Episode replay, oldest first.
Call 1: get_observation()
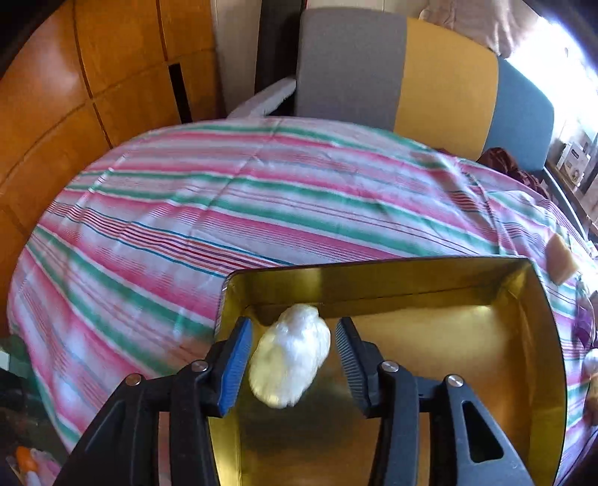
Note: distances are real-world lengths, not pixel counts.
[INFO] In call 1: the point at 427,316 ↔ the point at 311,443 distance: 13.4 cm
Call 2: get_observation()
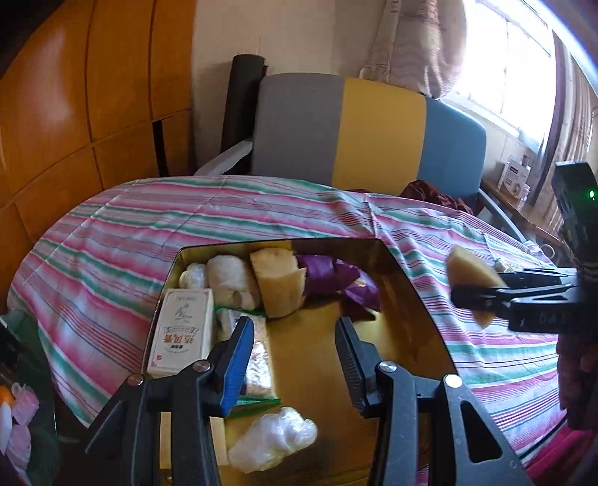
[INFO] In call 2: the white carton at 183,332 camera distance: 18.0 cm
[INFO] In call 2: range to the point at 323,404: 18.8 cm
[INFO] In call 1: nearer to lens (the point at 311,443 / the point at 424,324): The point at 311,443
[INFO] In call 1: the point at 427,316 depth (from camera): 16.6 cm
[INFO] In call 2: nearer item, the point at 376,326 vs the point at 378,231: The point at 376,326
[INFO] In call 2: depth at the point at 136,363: 19.2 cm
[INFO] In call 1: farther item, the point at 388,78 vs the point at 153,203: The point at 388,78
